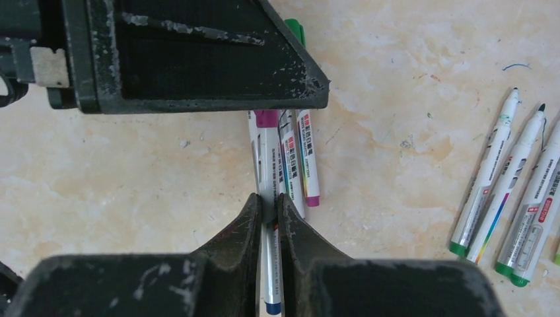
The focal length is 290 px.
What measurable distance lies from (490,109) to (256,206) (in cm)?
20.2

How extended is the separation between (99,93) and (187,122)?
153mm

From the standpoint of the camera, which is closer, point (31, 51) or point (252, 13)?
point (31, 51)

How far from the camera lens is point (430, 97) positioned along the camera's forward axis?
0.22 m

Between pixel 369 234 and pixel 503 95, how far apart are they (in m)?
0.15

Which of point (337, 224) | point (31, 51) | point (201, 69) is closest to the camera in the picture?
point (31, 51)

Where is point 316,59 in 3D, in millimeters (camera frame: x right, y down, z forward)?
(28, -79, 222)

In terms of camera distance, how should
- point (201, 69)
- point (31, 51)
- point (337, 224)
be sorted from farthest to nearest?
point (337, 224), point (201, 69), point (31, 51)

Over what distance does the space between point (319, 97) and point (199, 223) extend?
0.493ft

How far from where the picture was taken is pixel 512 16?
0.22m

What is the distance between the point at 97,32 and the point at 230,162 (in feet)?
0.51

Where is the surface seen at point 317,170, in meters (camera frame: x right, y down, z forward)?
(0.029, 0.008, 0.219)

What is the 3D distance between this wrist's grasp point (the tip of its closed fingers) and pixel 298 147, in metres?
0.08

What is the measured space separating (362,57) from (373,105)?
0.04 metres

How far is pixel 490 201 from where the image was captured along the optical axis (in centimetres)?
20.7

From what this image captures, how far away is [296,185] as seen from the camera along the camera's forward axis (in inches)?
8.27

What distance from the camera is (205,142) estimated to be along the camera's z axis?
22.3 centimetres

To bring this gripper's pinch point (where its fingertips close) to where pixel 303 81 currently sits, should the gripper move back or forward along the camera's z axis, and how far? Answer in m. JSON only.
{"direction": "back", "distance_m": 0.035}

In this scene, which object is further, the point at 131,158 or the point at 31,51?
the point at 131,158

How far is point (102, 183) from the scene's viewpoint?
0.23m

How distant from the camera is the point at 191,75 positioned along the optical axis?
0.10 metres

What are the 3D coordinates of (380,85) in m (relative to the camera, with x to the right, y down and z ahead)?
(0.077, -0.058, 0.219)

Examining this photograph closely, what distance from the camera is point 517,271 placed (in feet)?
0.66

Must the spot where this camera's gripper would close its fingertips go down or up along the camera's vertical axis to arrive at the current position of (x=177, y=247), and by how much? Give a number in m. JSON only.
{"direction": "down", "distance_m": 0.047}

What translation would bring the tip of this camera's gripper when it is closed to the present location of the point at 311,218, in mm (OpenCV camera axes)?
(28, 24, 69)

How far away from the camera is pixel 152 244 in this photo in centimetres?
22.3

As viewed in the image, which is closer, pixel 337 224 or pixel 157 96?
pixel 157 96
